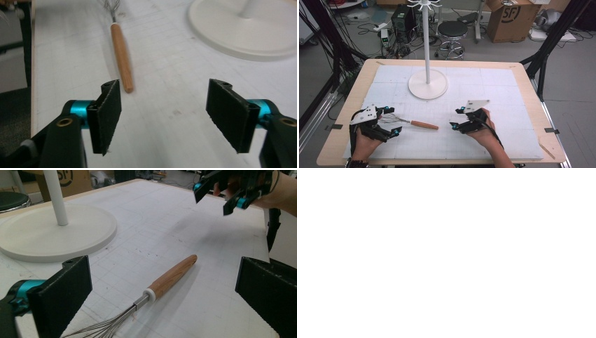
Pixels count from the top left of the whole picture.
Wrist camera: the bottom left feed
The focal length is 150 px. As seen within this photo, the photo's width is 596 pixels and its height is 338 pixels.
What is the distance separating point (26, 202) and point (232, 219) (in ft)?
3.63

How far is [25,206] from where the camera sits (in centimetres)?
89.7

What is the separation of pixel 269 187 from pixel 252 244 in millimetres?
130

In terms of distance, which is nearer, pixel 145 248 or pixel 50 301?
pixel 50 301

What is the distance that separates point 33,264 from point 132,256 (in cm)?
14.6

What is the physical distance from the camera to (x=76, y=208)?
36.5 cm

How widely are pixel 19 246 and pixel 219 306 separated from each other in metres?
0.30

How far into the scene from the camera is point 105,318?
16.4cm

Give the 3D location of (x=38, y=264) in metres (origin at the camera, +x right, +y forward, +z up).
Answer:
(-0.160, 0.221, -0.015)

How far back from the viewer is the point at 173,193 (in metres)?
0.58

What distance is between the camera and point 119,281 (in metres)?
0.21

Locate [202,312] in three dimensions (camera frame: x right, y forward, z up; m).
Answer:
(0.066, 0.182, -0.071)

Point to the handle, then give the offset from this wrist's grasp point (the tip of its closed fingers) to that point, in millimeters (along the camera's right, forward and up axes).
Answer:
[171, 275], offset (20, 82, -22)

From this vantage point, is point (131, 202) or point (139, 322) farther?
point (131, 202)

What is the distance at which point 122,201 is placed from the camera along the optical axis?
0.46 m

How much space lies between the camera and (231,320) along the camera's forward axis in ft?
0.58

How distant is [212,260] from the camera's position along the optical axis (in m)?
0.27

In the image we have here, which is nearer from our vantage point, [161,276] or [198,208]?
[161,276]
